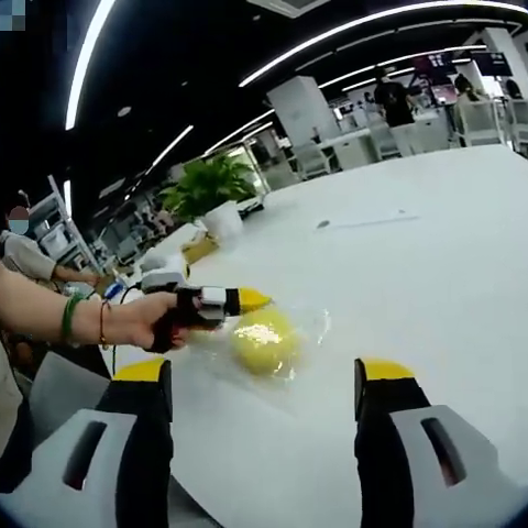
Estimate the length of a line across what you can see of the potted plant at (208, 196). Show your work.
Real size ≈ 26.5 cm
Edges: (197, 219), (229, 158)
Size in pixels = √((229 - 197)² + (219 - 158)²) = 69 px
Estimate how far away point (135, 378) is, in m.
0.08
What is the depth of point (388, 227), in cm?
42.4
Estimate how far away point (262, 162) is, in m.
5.17
